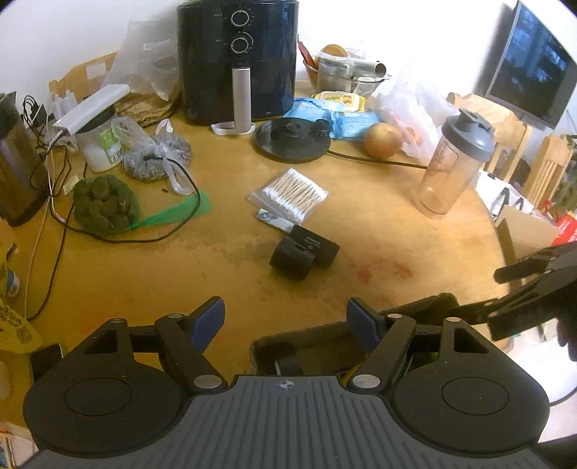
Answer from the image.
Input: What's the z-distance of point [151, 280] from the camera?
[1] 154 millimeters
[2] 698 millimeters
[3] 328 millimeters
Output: [3]
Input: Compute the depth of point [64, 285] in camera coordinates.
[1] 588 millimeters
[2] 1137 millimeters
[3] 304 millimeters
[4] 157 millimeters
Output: [3]
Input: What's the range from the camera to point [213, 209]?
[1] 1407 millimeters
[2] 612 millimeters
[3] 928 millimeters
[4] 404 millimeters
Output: [4]
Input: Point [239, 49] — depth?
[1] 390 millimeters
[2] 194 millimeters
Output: [1]
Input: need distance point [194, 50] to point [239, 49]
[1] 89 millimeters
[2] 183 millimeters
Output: [1]
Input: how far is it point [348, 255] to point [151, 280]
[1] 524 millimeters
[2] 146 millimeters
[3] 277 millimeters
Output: [3]
